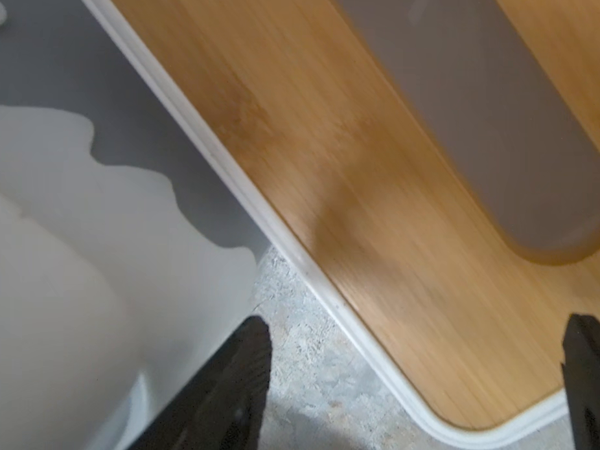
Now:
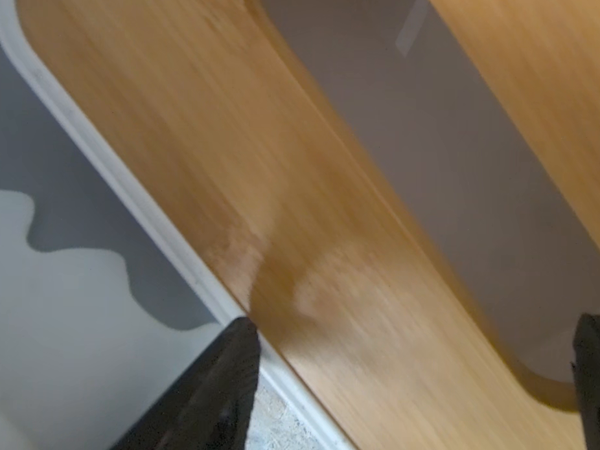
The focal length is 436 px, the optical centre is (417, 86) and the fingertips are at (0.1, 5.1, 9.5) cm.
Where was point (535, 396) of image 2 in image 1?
[513, 250]
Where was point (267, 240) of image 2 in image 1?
[274, 113]
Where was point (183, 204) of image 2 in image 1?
[198, 82]
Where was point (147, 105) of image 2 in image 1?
out of view
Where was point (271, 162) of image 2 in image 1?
[278, 39]
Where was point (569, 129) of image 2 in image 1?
out of view
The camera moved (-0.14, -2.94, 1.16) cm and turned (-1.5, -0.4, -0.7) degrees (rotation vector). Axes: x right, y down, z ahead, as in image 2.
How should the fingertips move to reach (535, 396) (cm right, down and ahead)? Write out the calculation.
In image 1: (513, 250)
Lens distortion: small
Without the rotation = (513, 250) rotated by (1.5, 0.4, 0.7) degrees = (513, 238)
Shift in y = 238 - 396 = -158 px
Pixels from centre = 238 - 86 = 152 px
Depth = (focal length * move down - pixels from centre * move ahead) / shift = (436 * (-2.94) - 152 * 1.16) / (-158) = (-1281.84 - 176.32) / (-158) = -1458.16 / (-158) = 9.2 cm
Right of the camera ≈ 2.5 cm
Down from the camera ≈ 6.1 cm
From the fingertips = (right, down, depth) - fingertips = (2.5, 6.1, 9.2) - (0.1, 5.1, 9.5) = (2.4, 1.0, -0.3) cm
Would the fingertips close on that exact spot? maybe
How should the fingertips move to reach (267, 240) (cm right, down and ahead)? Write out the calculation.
In image 1: (274, 113)
Lens distortion: small
Without the rotation = (274, 113) rotated by (1.5, 0.4, 0.7) degrees = (277, 100)
Shift in y = 100 - 240 = -140 px
Pixels from centre = 100 - 86 = 14 px
Depth = (focal length * move down - pixels from centre * move ahead) / shift = (436 * (-2.94) - 14 * 1.16) / (-140) = (-1281.84 - 16.24) / (-140) = -1298.08 / (-140) = 9.3 cm
Right of the camera ≈ -3.2 cm
Down from the camera ≈ 3.0 cm
From the fingertips = (right, down, depth) - fingertips = (-3.2, 3.0, 9.3) - (0.1, 5.1, 9.5) = (-3.3, -2.1, -0.2) cm
Would the fingertips close on that exact spot? no
